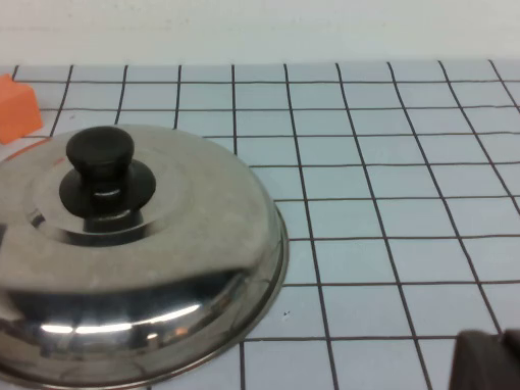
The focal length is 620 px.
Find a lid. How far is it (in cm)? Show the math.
Pixel: (113, 254)
Opposite edges: (110, 127), (110, 389)
Apparent size = 389 − 127 = 262 px
Physical size ≈ 14.7 cm
Depth = focal length × physical size / apparent size = 620 × 14.7 / 262 = 34.8 cm
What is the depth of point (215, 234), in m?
0.357
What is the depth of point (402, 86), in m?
0.567
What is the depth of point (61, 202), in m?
0.352
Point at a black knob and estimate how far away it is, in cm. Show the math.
Pixel: (106, 185)
Opposite edges: (69, 172), (151, 172)
Apparent size = 151 − 69 = 82 px
Physical size ≈ 4.8 cm
Depth = focal length × physical size / apparent size = 620 × 4.8 / 82 = 36.3 cm
